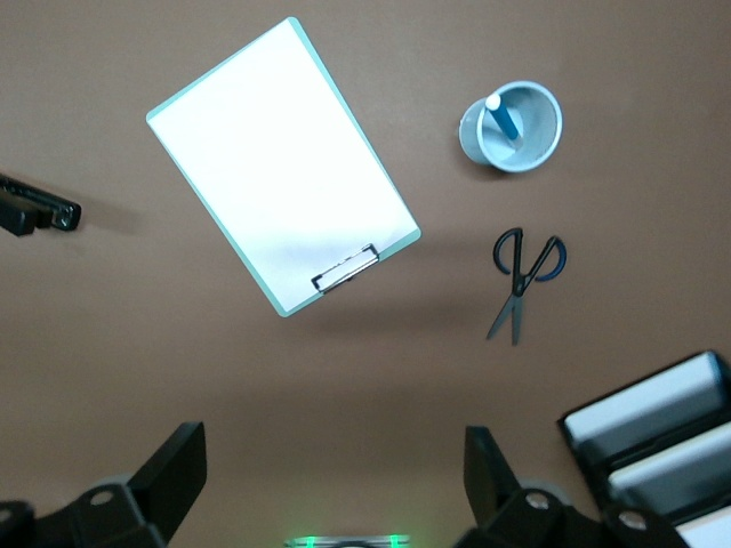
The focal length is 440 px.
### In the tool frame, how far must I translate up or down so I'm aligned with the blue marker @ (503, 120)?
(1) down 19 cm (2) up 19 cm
(2) up 19 cm

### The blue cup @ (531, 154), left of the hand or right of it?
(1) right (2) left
(1) right

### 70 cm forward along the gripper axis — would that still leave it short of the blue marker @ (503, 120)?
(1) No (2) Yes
(1) No

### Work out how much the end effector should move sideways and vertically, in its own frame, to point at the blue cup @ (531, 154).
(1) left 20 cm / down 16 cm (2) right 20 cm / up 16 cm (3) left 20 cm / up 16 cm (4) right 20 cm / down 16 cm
(2) right 20 cm / up 16 cm

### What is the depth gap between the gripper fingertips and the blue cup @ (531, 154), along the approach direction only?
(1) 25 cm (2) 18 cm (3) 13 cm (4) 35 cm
(4) 35 cm

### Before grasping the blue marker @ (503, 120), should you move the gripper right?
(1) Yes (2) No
(1) Yes

